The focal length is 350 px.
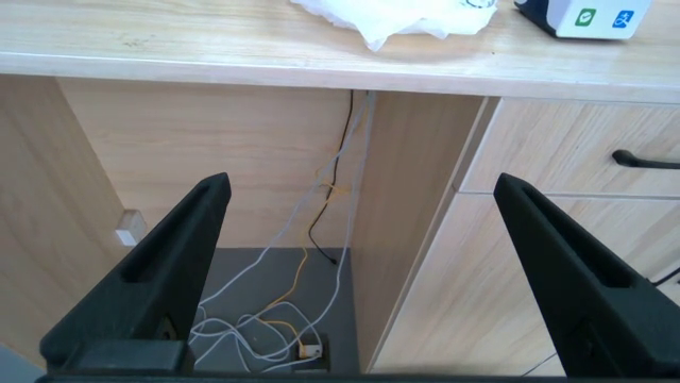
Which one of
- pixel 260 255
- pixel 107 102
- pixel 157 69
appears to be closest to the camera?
pixel 157 69

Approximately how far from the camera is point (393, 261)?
0.669 metres

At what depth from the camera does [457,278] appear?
558 millimetres

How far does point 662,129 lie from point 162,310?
0.521 metres

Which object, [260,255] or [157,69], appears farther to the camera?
[260,255]

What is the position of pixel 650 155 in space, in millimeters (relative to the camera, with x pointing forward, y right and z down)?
(421, 382, -54)

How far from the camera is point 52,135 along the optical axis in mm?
758

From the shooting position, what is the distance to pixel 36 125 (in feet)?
2.349

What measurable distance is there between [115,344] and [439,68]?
0.345 m

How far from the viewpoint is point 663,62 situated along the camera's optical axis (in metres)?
0.364

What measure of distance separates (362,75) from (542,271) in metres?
0.270

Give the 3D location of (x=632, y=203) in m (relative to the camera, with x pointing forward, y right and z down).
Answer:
(0.494, 0.422, 0.005)

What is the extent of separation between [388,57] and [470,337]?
2.012 feet

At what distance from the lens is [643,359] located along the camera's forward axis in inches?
2.66

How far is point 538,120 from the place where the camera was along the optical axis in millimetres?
369

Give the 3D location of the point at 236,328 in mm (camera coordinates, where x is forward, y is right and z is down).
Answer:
(1052, -299, 384)

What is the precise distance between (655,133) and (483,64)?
8.99 inches

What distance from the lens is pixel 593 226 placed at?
524 mm

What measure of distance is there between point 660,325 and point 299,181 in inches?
37.54

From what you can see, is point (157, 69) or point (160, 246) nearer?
point (160, 246)

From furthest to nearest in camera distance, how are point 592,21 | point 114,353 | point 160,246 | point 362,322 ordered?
point 362,322 > point 592,21 > point 160,246 > point 114,353

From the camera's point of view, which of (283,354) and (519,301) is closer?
(519,301)

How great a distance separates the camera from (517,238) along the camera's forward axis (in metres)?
0.118
